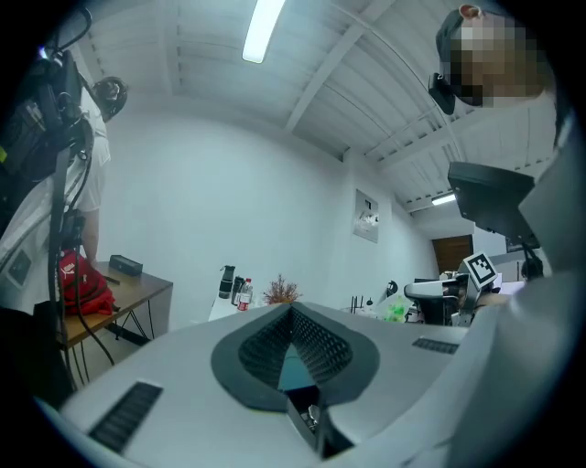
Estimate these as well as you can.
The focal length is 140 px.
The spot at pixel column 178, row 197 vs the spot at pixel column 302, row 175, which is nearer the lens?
Should be the spot at pixel column 178, row 197.
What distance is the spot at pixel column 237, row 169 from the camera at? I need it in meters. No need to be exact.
Approximately 1.4 metres.
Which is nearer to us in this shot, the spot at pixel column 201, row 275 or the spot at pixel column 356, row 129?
The nearer one is the spot at pixel column 201, row 275.
